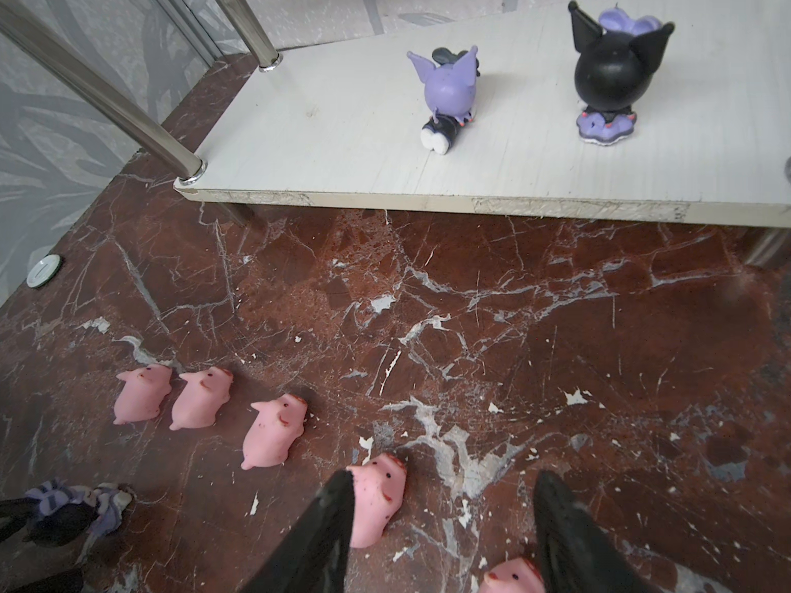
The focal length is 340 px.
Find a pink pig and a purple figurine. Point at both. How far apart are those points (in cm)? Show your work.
Pink pig: pixel (276, 428), depth ≈ 23.1 cm
Purple figurine: pixel (450, 79), depth ≈ 22.5 cm
Difference across the image ≈ 24.4 cm
Depth difference = 23.1 − 22.5 = 0.6 cm
Distance = √(difference across the image² + depth difference²) = √(24.4² + 0.6²) = 24.4 cm
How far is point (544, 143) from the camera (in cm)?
22.2
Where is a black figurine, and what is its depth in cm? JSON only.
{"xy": [620, 43], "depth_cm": 16.5}
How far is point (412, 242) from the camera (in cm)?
30.2
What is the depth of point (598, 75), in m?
0.174
